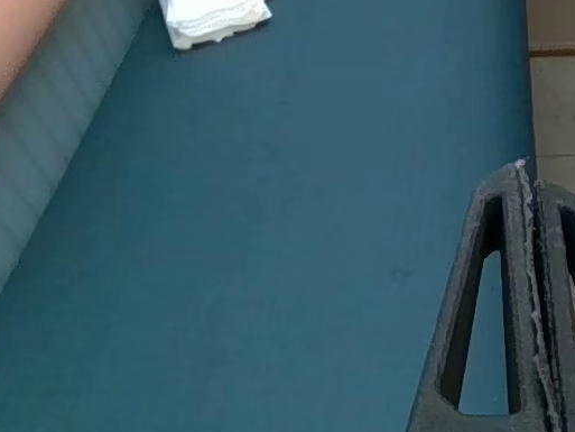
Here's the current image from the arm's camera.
Query: Depth reading at point (123, 421)? (Unit: centimeters)
Result: 63.4 cm.
Query: How far away does point (341, 177) sit from the point where this was shot? (Unit: centimeters)
Result: 75.8 cm.
Query: What's the range from the camera to point (34, 36)? (Unit: centimeters)
Result: 75.9 cm.
Query: Checking: how far is point (333, 299) from my camera right now? (Unit: centimeters)
Result: 66.0 cm.
Query: How far is point (294, 257) from me, looking through this camera? (Unit: centimeters)
Result: 70.4 cm.
Query: distance point (515, 127) and point (102, 227)
(Unit: centimeters)
Result: 43.4 cm.
